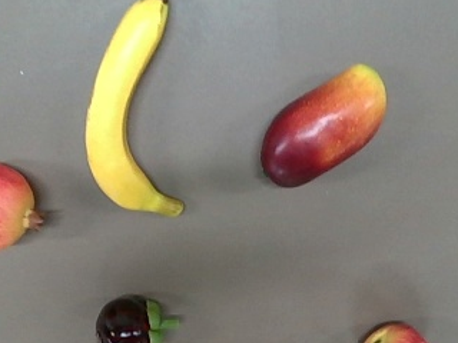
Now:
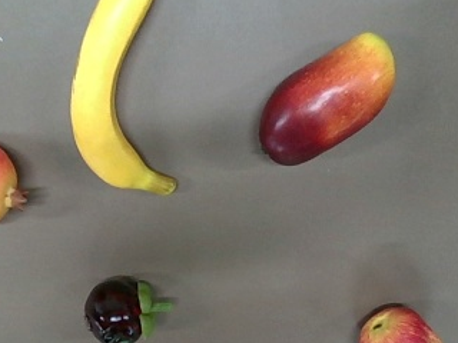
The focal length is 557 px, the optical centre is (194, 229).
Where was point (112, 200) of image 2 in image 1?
[123, 222]
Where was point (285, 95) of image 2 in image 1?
[284, 121]
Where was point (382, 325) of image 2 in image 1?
[382, 340]
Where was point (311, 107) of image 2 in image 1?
[308, 133]
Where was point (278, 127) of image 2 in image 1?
[278, 152]
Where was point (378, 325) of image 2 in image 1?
[377, 341]
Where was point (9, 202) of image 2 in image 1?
[27, 222]
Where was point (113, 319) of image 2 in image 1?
[123, 335]
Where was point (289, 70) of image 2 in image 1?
[288, 100]
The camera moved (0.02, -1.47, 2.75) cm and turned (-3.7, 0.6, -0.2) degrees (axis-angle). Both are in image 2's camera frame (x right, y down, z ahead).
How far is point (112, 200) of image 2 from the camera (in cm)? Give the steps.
Same point in image 1: (123, 222)
Lens distortion: small
With the camera's turn undone = (123, 222) rotated by (3.7, -0.6, 0.2) degrees = (117, 186)
Disparity in y = 186 − 200 = -14 px
Pixels from centre = 186 − 229 = -43 px
Depth = (focal length × move down − pixels from centre × move ahead) / disparity = (557 × (-1.47) − (-43) × 2.75) / (-14) = (-818.79 − (-118.25)) / (-14) = -700.54 / (-14) = 50.0 cm
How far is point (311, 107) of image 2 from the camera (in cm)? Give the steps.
Same point in image 1: (308, 133)
Lens distortion: small
With the camera's turn undone = (308, 133) rotated by (3.7, -0.6, 0.2) degrees = (304, 96)
Disparity in y = 96 − 107 = -11 px
Pixels from centre = 96 − 229 = -133 px
Depth = (focal length × move down − pixels from centre × move ahead) / disparity = (557 × (-1.47) − (-133) × 2.75) / (-11) = (-818.79 − (-365.75)) / (-11) = -453.04 / (-11) = 41.2 cm
